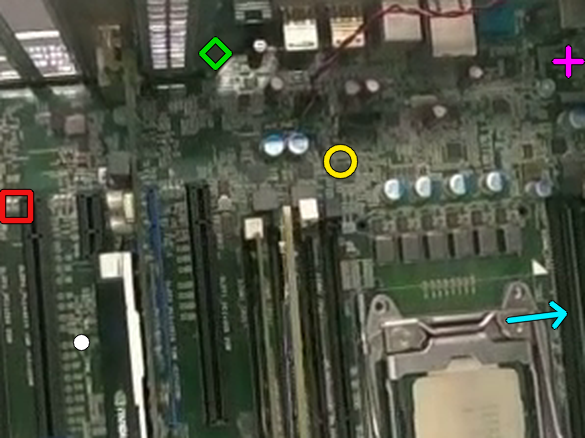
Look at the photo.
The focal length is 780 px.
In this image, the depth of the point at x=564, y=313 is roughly 31.6 centimeters.
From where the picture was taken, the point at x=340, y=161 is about 30.8 centimeters away.
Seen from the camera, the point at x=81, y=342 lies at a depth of 28.6 centimeters.
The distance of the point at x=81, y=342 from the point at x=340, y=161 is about 12.1 centimeters.
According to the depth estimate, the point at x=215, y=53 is 30.2 centimeters from the camera.
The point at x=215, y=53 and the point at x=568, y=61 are 14.6 centimeters apart.
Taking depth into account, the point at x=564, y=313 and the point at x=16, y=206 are 21.8 centimeters apart.
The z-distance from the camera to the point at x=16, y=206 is 28.9 centimeters.
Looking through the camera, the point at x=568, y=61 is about 32.6 centimeters away.
